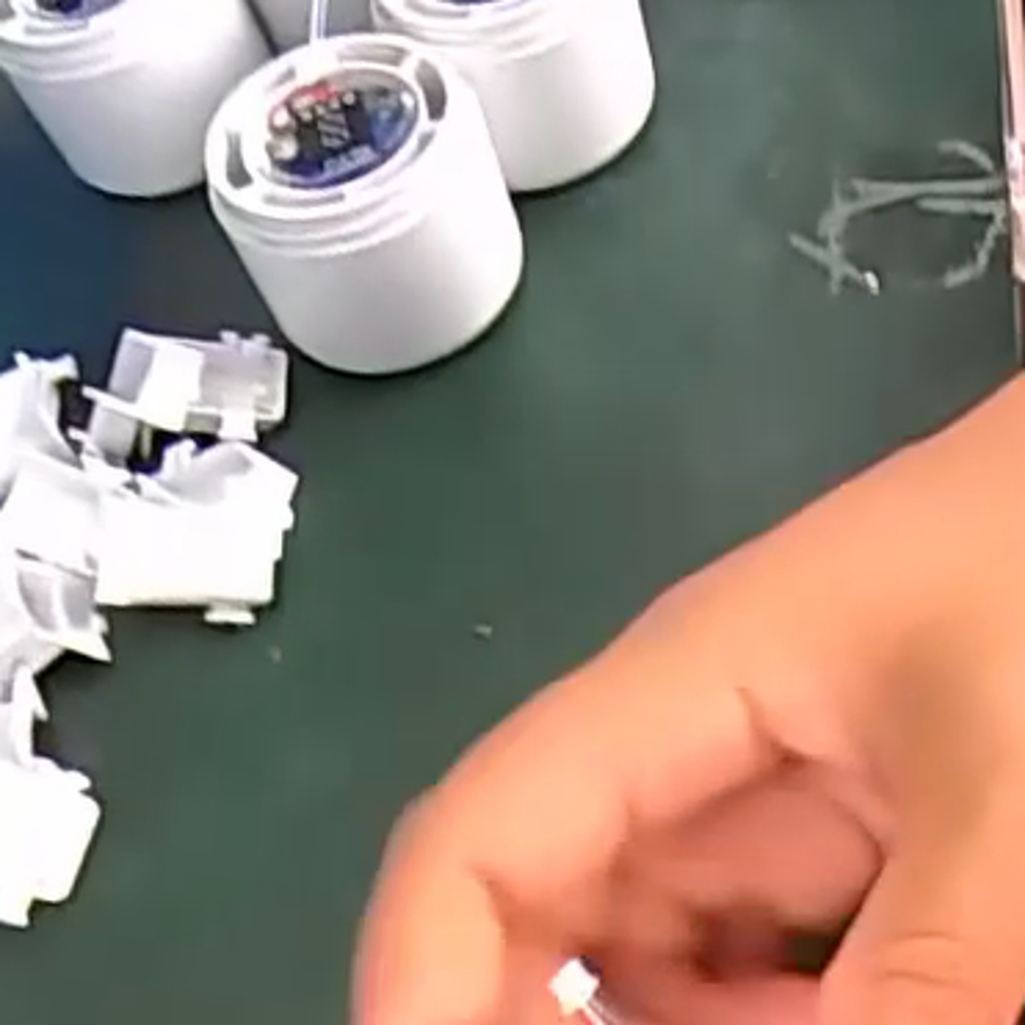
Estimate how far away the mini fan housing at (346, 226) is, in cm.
36.4
